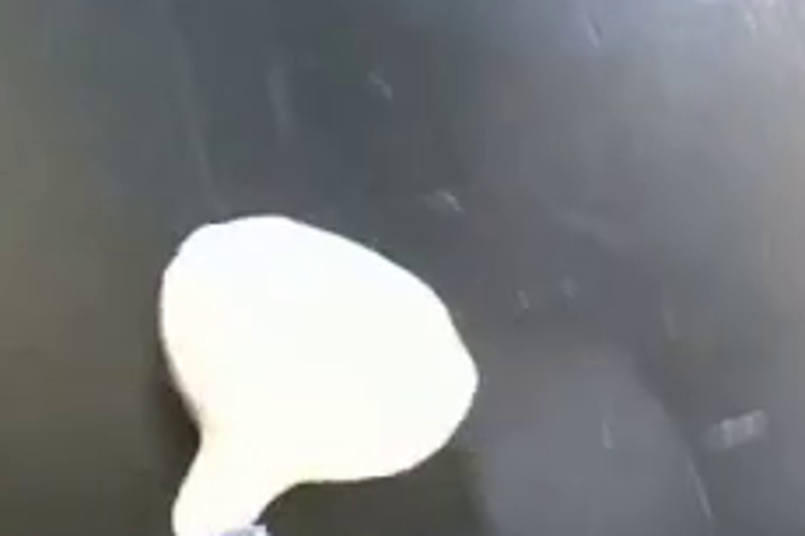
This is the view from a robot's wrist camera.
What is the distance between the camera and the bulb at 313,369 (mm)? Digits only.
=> 144
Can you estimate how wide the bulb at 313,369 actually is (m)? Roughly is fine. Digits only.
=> 0.04
